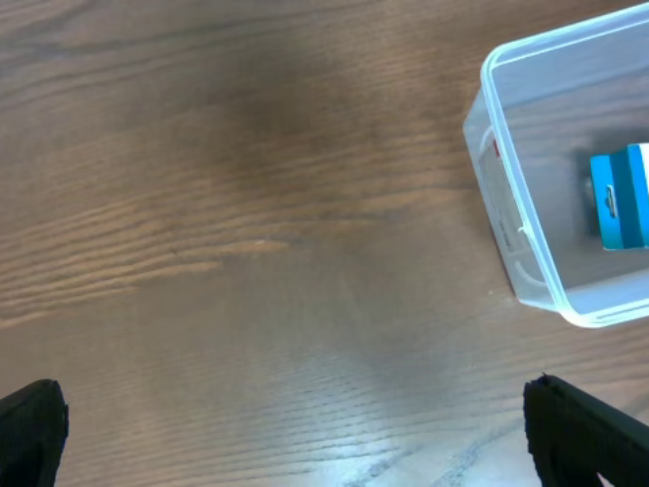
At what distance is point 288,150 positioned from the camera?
0.386 metres

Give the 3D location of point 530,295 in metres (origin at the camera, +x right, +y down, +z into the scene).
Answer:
(0.153, 0.039, 0.329)

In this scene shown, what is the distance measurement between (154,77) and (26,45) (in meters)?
0.136

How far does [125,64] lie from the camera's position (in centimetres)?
40.4

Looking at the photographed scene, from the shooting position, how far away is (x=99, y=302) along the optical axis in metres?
0.376

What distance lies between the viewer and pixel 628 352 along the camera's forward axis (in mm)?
353

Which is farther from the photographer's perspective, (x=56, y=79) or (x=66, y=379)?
(x=56, y=79)

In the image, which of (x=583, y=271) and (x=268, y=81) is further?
(x=268, y=81)

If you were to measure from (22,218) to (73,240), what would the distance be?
55 mm

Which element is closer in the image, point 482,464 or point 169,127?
point 482,464

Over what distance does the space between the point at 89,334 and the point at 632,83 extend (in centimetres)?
51.4

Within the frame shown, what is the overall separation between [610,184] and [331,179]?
216mm

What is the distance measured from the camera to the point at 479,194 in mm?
373

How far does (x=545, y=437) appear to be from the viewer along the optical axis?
80 millimetres

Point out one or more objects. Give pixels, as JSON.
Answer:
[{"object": "container", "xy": [510, 217]}]

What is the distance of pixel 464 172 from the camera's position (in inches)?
14.82

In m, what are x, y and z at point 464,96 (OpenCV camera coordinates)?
(0.122, -0.128, 0.385)

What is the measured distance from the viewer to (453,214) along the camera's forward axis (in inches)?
14.67
